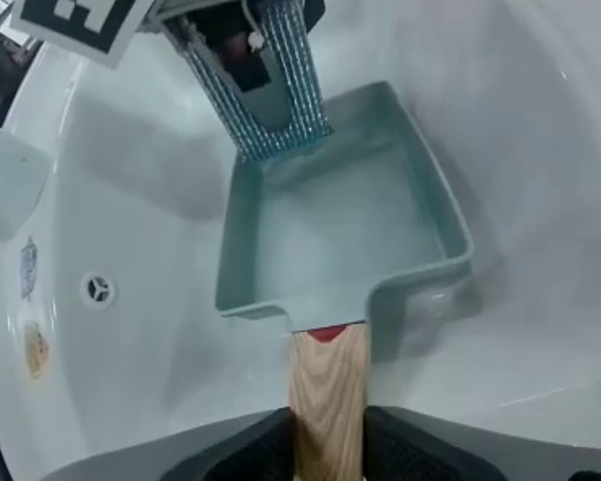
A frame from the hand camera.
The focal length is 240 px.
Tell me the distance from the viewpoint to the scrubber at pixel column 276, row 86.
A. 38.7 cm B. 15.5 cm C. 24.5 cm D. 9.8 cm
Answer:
B.
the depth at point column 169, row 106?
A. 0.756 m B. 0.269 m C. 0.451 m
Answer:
B.
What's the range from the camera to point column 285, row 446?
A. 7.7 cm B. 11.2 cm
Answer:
A.
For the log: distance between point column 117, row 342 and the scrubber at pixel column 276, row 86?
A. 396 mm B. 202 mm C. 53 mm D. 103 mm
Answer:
B.
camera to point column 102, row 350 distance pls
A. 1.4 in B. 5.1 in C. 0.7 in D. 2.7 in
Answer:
B.
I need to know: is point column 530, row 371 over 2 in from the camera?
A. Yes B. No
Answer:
A.
